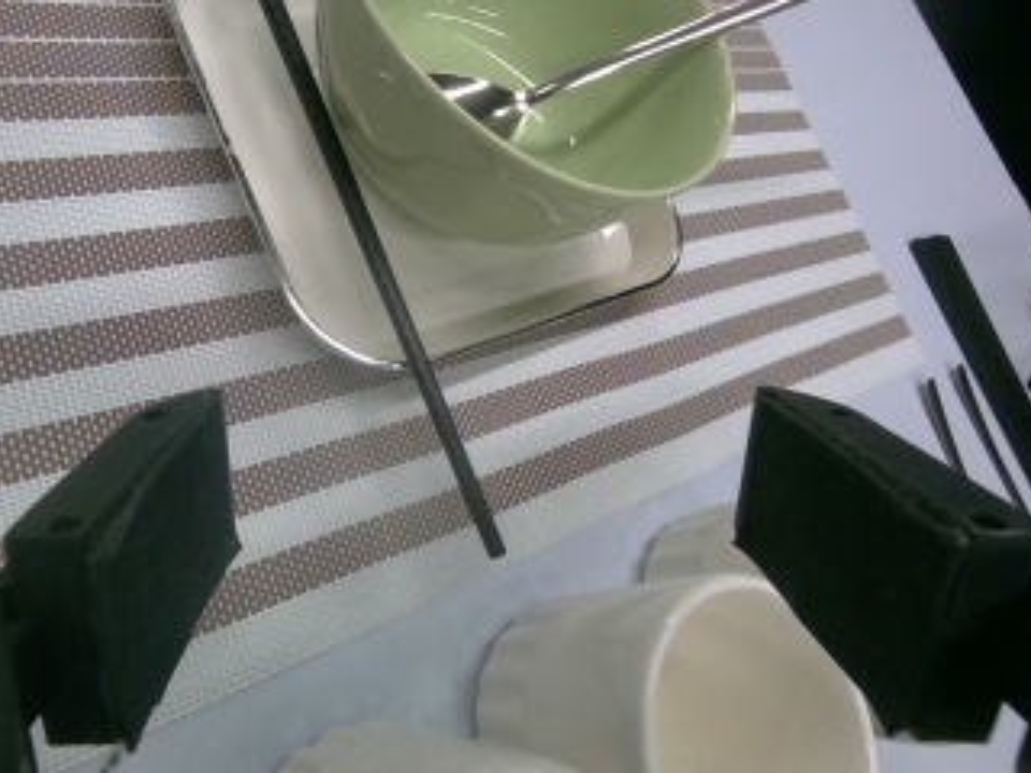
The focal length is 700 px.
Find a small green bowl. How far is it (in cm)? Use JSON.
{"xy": [629, 136], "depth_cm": 22.5}
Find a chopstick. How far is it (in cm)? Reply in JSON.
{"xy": [365, 230], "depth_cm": 18.4}
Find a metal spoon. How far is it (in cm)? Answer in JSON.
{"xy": [497, 104], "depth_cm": 20.3}
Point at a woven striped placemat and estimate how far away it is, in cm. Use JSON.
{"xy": [8, 281], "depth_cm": 16.3}
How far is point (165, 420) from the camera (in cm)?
8.6
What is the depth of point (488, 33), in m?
0.23
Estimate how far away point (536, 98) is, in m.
0.21
